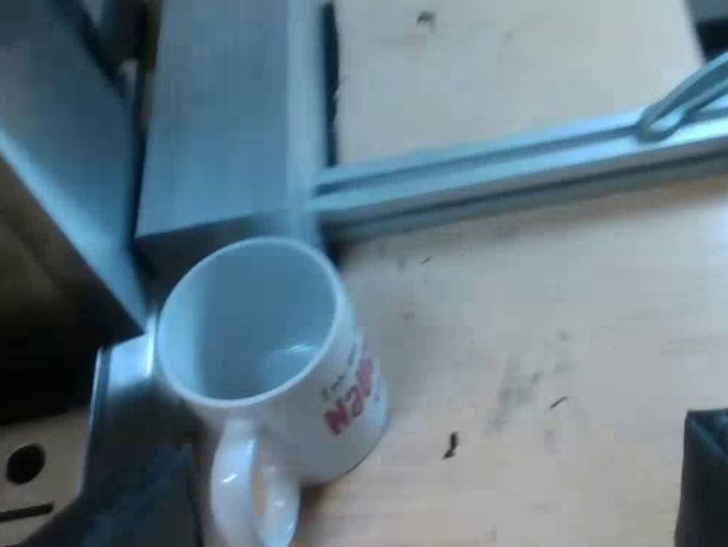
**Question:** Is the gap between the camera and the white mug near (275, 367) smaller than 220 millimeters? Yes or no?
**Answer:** no

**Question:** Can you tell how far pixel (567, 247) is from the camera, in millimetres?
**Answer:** 471 millimeters

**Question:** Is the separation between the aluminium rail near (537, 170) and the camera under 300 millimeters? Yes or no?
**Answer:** no

